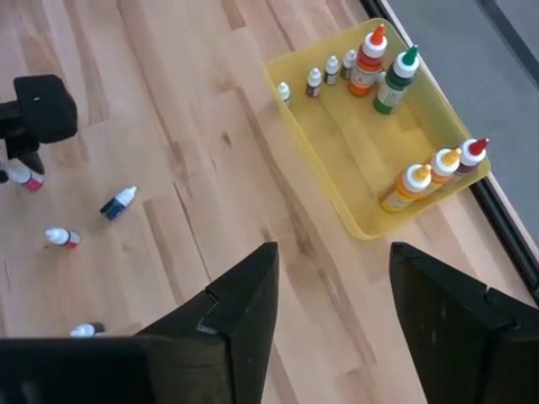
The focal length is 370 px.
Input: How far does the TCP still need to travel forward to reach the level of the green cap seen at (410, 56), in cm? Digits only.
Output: 36.0
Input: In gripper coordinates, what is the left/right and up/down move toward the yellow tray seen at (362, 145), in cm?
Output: right 6.6 / down 5.2
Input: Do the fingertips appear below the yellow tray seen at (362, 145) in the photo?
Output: yes
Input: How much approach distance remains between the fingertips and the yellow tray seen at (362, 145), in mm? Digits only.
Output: 402
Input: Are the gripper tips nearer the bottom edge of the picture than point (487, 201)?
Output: yes
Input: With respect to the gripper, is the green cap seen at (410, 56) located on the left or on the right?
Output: right
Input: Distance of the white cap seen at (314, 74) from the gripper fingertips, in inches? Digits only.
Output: 16.4
